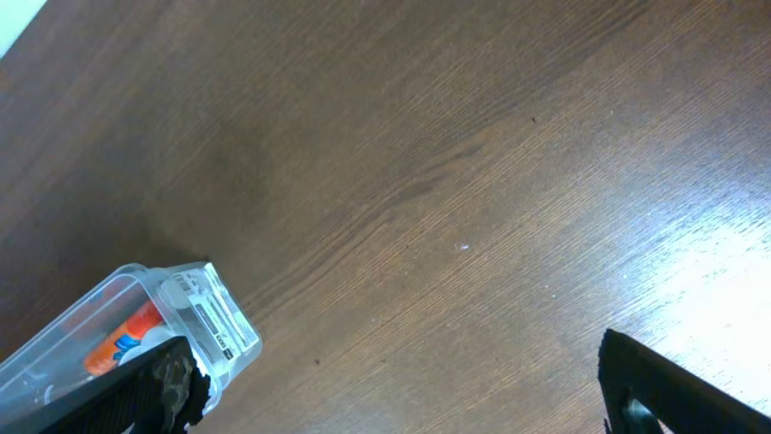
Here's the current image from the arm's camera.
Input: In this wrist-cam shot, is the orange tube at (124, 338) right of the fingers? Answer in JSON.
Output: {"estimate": false}
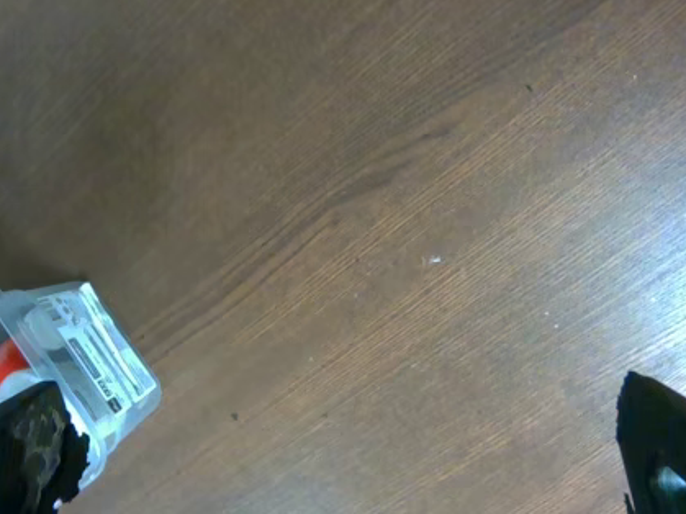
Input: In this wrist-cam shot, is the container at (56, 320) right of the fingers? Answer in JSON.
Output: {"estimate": false}
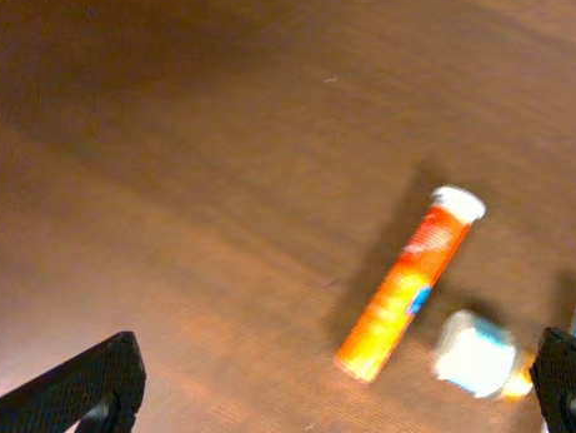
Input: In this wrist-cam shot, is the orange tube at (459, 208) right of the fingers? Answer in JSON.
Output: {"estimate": true}
